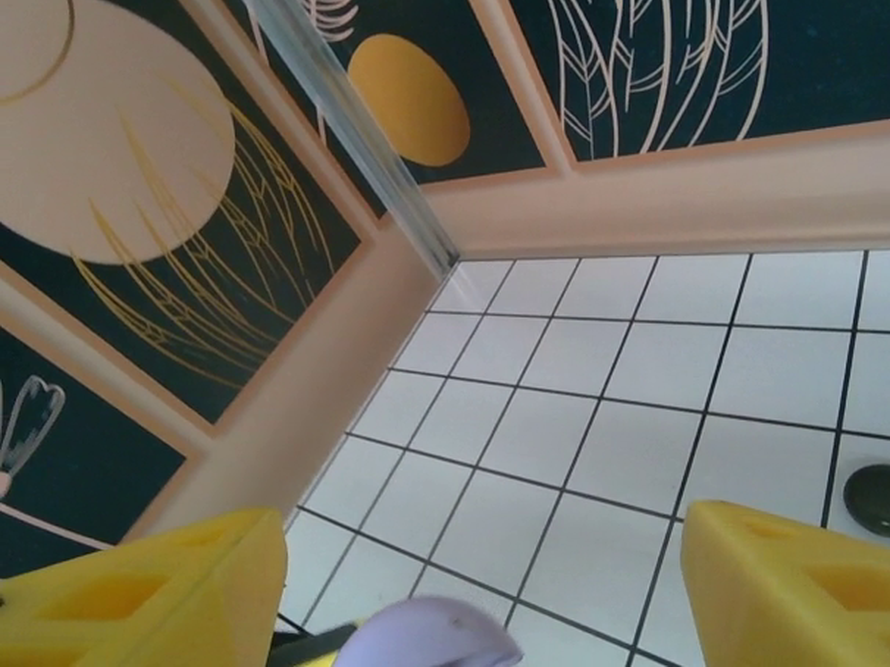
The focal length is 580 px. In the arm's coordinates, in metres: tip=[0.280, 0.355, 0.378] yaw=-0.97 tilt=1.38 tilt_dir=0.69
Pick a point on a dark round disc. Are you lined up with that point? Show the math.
Dark round disc: at (887, 498)
Going straight down, the gripper lands: below the picture
Offset right in the picture ≈ 0.125 m
Offset up in the picture ≈ 0.168 m
Picture right, in the arm's axes = (cos(yaw), sin(yaw)) = (cos(-0.97), sin(-0.97)) = (0.565, -0.825)
Picture up, in the arm's axes = (-sin(yaw), cos(yaw)) = (0.825, 0.565)
Move = offset right × picture right + offset up × picture up = 0.125 × (0.565, -0.825) + 0.168 × (0.825, 0.565) = (0.209, -0.008) m
New position = tip + move = (0.280, 0.355) + (0.209, -0.008) = (0.489, 0.347) m
Distance to move = √(0.209² + (-0.008)²) = 0.209 m
Lined up (within 0.02 m)? 0.209 ≥ 0.02, so no
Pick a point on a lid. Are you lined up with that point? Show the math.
Lid: at (428, 639)
Going straight down, the gripper lands: below the picture
Offset right in the picture ≈ -0.029 m
Offset up in the picture ≈ 0.000 m
Picture right, in the arm's axes = (cos(yaw), sin(yaw)) = (cos(-0.97), sin(-0.97)) = (0.565, -0.825)
Picture up, in the arm's axes = (-sin(yaw), cos(yaw)) = (0.825, 0.565)
Move = offset right × picture right + offset up × picture up = -0.029 × (0.565, -0.825) + 0.000 × (0.825, 0.565) = (-0.016, 0.024) m
New position = tip + move = (0.280, 0.355) + (-0.016, 0.024) = (0.264, 0.379) m
Distance to move = √((-0.016)² + 0.024²) = 0.029 m
Lined up (within 0.02 m)? 0.029 ≥ 0.02, so no
